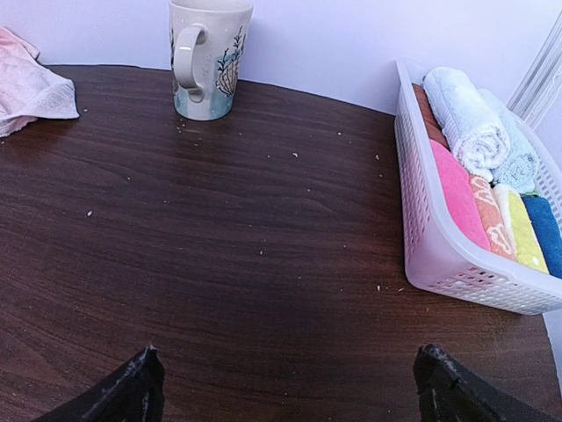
To get the tool pointing straight at the pink towel at (459,197), which way do I go and by how much in mm? Roughly is fine. -> right: 149, up: 5
I need the approach-axis distance from the fingertips to the pink towel at (459,197). I need it in mm. Roughly is fine. Number only. -> 151
